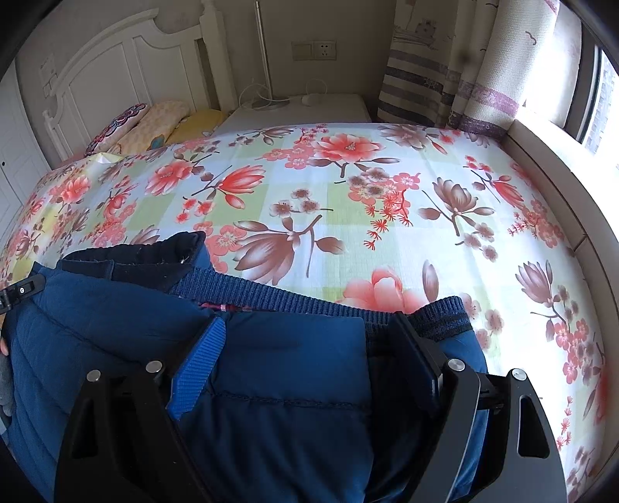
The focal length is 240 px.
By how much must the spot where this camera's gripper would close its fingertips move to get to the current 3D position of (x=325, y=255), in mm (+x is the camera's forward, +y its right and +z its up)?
(45, 10, 37)

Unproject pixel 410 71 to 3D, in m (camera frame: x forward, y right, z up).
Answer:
(0.477, 0.278, 0.517)

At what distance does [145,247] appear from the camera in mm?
167

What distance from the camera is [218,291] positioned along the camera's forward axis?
4.97 inches

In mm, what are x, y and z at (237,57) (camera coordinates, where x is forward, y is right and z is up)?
(677, -299, 804)

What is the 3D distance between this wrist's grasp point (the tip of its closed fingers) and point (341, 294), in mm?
33

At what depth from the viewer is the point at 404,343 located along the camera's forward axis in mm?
94

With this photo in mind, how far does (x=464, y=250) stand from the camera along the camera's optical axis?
16.6 centimetres

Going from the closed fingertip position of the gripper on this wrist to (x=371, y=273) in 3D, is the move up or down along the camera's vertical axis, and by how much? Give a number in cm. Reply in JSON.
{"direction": "up", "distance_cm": 2.4}

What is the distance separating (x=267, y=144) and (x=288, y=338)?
255mm

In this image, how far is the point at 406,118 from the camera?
0.580 m

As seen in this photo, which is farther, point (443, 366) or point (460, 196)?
point (460, 196)

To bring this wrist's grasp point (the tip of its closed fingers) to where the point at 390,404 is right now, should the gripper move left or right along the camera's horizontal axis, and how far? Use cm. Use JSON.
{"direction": "right", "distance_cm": 3.6}

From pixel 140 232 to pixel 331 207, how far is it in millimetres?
202

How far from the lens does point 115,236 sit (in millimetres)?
210

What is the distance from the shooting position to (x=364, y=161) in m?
0.245

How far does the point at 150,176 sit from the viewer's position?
274 millimetres

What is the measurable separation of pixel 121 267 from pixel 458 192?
312 millimetres

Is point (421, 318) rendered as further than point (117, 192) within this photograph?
No

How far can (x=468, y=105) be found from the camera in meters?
0.245

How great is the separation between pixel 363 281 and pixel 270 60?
3.205 ft

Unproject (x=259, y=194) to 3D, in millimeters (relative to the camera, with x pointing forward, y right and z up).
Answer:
(221, -51, 59)

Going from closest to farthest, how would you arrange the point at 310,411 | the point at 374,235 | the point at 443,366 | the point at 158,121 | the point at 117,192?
the point at 443,366
the point at 310,411
the point at 374,235
the point at 117,192
the point at 158,121

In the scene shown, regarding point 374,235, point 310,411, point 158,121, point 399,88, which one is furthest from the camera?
point 158,121

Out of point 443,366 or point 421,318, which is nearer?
point 443,366

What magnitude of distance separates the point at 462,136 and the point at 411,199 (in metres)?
0.197

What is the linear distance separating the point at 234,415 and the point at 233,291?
68 mm
